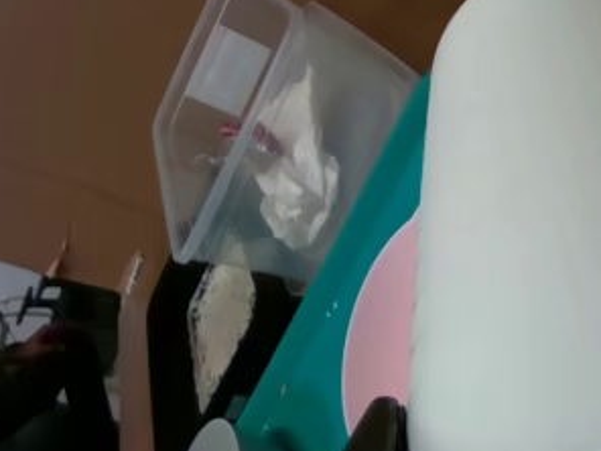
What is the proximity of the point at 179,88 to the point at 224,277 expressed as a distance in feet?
0.65

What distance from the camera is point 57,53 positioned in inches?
35.74

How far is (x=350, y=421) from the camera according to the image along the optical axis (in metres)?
0.30

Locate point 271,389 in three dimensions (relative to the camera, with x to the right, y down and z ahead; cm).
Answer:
(-1.9, 11.7, 49.1)

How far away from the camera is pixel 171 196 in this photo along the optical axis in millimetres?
542

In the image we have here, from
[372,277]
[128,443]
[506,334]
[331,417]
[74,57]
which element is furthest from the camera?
[74,57]

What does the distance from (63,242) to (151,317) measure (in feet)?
1.14

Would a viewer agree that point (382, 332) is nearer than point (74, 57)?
Yes

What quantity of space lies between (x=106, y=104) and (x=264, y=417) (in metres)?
0.59

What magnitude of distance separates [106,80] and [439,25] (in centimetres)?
59.6

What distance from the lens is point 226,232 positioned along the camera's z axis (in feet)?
1.47

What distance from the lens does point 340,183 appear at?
490mm

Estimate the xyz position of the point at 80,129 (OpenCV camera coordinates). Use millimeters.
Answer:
(-293, -133, 955)

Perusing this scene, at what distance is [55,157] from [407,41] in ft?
2.05

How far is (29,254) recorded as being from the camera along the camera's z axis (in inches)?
40.04

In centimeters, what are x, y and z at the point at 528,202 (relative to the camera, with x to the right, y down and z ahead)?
(2.8, -0.3, 7.8)

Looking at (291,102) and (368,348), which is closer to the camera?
(368,348)

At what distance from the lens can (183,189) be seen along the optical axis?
56.4 centimetres

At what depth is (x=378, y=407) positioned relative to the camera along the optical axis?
9.0 cm

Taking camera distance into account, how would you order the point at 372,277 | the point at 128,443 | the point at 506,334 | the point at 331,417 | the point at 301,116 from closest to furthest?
the point at 506,334 < the point at 372,277 < the point at 331,417 < the point at 301,116 < the point at 128,443

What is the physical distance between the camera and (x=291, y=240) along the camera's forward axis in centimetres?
49.3

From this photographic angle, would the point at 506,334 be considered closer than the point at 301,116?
Yes

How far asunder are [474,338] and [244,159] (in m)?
0.35
